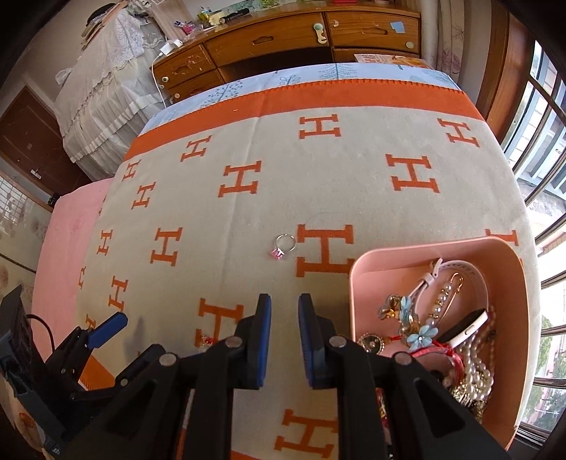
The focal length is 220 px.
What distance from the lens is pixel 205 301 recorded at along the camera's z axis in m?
0.181

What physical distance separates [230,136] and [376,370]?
0.946ft

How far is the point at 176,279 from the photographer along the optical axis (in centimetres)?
19.9

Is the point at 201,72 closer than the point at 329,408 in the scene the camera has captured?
No

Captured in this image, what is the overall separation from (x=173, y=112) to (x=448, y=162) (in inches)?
19.74

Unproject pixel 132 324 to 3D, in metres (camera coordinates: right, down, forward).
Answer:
(-0.179, 0.095, 0.197)

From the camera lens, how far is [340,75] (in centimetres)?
25.7

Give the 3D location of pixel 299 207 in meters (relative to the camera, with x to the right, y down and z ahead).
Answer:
(0.014, -0.032, 0.188)

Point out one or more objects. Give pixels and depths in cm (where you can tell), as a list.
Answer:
- pink plastic box (357,283)
- white watch band (456,266)
- red bracelet (437,349)
- pink stone (283,245): 17.9 cm

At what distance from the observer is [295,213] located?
18.6cm

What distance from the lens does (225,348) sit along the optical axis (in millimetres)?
74

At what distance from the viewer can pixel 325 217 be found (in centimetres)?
17.7

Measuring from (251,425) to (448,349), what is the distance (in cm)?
15.7

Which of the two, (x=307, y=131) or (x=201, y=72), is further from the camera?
(x=201, y=72)

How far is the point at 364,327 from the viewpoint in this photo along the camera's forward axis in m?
0.136

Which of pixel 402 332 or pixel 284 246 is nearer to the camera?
pixel 402 332

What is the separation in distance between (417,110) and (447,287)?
21.4 centimetres

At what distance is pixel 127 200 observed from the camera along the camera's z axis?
0.938 feet
